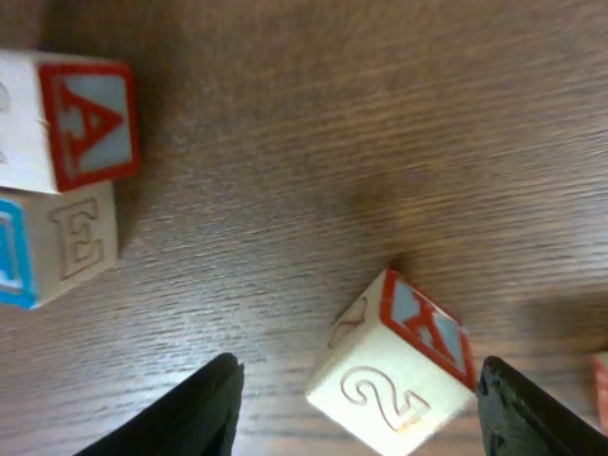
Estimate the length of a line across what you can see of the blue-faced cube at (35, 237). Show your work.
True span ≈ 2.9 cm
Edges: (35, 194), (37, 304)
Span in the image = √((37 - 35)² + (304 - 194)²) = 110 px
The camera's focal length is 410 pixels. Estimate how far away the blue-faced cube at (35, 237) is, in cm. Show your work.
Depth = focal length × true span / span in the image = 410 × 2.9 / 110 = 10.8 cm
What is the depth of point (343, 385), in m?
0.10
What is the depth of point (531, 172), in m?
0.11
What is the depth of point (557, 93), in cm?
9.9
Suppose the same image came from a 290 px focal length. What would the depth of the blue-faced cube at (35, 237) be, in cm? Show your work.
Depth = focal length × true span / span in the image = 290 × 2.9 / 110 = 7.6 cm
